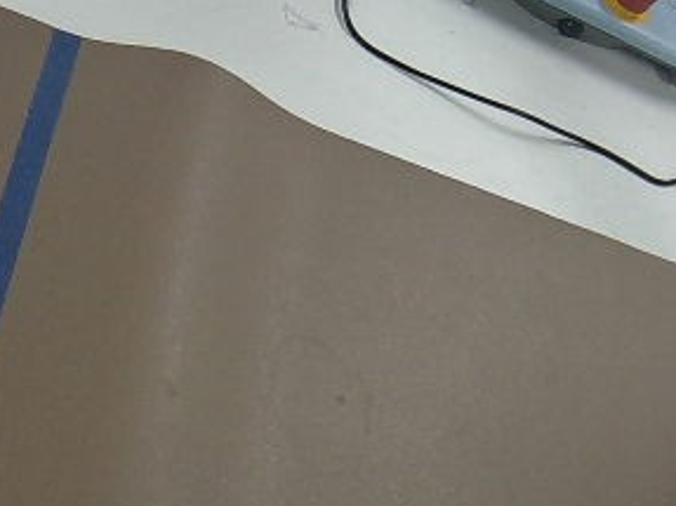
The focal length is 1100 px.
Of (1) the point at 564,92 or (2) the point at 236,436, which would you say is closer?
(2) the point at 236,436

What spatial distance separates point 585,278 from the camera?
0.456m

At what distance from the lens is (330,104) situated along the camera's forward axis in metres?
0.601

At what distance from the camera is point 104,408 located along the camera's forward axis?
335 mm

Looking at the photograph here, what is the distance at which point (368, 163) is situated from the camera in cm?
43.7

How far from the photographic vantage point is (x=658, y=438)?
0.428 meters

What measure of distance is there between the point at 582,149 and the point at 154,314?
0.384 meters

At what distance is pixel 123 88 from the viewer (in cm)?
40.4

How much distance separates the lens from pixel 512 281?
1.436 ft

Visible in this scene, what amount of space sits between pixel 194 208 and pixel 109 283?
0.047 meters

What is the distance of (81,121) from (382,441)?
0.505 feet

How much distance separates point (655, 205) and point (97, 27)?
345 millimetres

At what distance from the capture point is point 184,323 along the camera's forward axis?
36.3 cm

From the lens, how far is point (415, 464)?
14.71 inches

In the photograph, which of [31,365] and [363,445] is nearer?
[31,365]

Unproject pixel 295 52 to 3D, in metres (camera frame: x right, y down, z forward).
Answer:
(-0.023, -0.109, 0.609)

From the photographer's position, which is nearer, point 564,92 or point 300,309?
point 300,309

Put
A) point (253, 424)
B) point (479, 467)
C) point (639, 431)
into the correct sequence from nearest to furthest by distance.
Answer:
point (253, 424), point (479, 467), point (639, 431)

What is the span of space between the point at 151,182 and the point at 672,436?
0.225 meters

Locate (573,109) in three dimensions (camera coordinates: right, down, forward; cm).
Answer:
(14.5, -8.8, 68.8)

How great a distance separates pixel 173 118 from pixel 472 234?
12.6cm

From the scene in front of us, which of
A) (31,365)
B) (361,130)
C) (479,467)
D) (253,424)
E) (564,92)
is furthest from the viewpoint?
(564,92)

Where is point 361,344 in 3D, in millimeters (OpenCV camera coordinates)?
(8, 33, 390)
